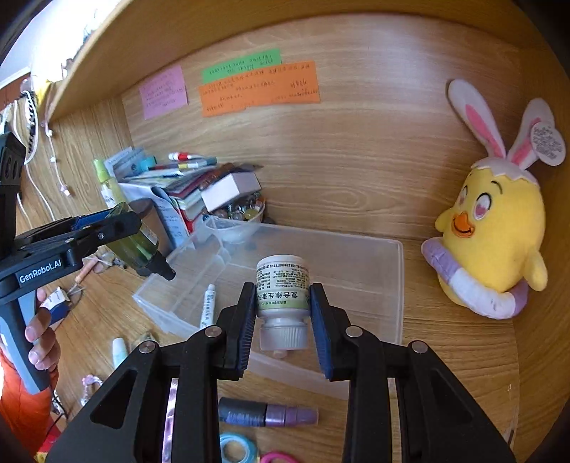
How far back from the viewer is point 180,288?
260 millimetres

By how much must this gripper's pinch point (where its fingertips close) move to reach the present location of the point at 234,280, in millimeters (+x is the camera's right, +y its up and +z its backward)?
(-68, -27, -181)

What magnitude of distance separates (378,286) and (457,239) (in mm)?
117

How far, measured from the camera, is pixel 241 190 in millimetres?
327

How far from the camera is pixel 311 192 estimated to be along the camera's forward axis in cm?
35.6

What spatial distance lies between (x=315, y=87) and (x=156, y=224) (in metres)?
0.320

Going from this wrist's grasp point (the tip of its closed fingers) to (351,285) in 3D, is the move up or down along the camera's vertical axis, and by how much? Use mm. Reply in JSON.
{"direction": "down", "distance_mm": 27}

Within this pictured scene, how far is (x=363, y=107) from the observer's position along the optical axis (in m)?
0.244

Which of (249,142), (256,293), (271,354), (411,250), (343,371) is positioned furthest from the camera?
(249,142)

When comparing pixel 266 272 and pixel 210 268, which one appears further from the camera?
pixel 210 268

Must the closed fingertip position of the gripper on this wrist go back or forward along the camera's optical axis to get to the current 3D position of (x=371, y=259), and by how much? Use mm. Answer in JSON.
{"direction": "forward", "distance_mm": 113}

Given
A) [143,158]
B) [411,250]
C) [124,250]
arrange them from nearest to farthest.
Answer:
[124,250] → [411,250] → [143,158]

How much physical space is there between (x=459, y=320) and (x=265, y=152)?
37.8 centimetres

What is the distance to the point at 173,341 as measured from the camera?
0.767 feet

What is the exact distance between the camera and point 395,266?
0.205 m

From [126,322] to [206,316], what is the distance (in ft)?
0.502

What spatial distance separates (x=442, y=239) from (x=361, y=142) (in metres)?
0.171

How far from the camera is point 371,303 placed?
0.246 m

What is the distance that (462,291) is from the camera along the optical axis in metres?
0.152

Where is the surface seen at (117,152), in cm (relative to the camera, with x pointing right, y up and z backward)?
(-40.1, 20.7, -40.1)

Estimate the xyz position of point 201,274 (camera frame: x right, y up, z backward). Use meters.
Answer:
(-0.114, -0.054, -0.299)

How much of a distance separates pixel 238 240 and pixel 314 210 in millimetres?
140

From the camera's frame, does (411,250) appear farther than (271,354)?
Yes

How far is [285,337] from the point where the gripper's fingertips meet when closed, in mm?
32

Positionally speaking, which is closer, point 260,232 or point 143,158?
point 260,232

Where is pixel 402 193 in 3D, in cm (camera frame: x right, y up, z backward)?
(18.4, 6.5, -29.4)

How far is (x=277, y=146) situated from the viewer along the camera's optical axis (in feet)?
1.084
